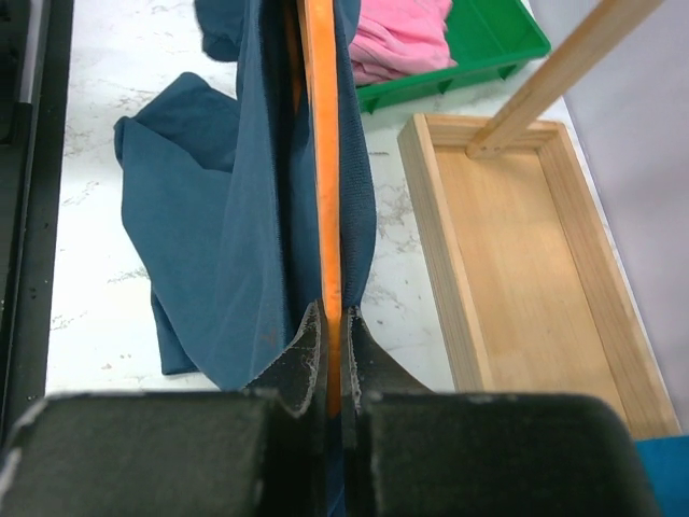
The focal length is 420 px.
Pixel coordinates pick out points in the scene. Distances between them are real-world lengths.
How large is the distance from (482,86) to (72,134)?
0.553m

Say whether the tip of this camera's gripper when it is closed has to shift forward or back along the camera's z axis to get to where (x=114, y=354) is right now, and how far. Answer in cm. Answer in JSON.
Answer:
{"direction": "forward", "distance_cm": 23.3}

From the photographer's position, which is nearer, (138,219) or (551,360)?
(138,219)

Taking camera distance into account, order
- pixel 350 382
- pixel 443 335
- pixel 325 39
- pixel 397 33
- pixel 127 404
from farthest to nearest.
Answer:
pixel 397 33
pixel 443 335
pixel 325 39
pixel 350 382
pixel 127 404

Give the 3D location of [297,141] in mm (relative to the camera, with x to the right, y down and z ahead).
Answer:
(-18, -48, 172)

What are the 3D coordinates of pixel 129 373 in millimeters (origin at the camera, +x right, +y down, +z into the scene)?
(-194, 104, 381)

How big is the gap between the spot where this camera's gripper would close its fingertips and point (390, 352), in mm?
322

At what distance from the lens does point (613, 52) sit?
612 millimetres

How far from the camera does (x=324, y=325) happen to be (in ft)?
0.405

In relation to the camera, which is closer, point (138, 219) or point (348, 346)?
point (348, 346)

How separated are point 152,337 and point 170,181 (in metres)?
0.152

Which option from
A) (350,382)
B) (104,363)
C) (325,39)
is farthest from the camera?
(104,363)

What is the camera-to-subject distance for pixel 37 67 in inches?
17.85

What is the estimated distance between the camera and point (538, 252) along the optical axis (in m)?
0.554

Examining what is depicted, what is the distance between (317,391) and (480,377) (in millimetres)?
384

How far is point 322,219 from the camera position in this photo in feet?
0.402

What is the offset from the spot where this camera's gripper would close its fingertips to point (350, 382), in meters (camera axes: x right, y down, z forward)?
(0.003, 0.004, -0.065)

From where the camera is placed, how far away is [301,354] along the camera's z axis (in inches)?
3.89

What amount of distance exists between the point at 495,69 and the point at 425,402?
2.221 ft

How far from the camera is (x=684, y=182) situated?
20.68 inches

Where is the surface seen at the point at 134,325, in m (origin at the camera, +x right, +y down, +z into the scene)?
(-0.197, 0.062, 0.394)

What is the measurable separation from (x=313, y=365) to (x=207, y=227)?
1.140ft

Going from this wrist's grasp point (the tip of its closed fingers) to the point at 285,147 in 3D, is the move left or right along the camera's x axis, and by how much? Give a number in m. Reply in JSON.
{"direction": "left", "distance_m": 0.022}

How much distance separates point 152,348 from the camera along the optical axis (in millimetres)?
392

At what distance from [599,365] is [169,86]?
2.016 ft

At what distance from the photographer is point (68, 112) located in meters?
0.445

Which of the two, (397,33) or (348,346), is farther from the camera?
(397,33)
